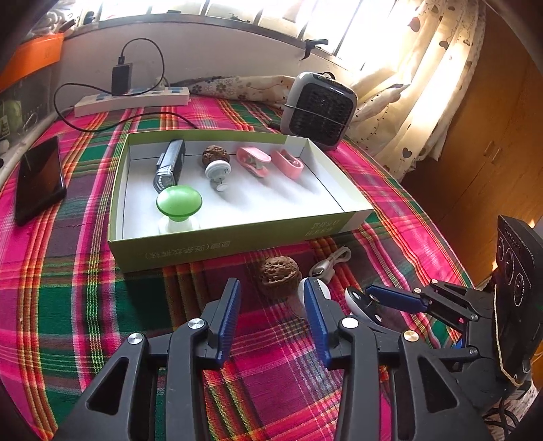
point (371, 299) distance to camera ... 0.15 m
point (195, 197) distance to camera ... 0.14 m
point (318, 218) distance to camera ... 0.17 m
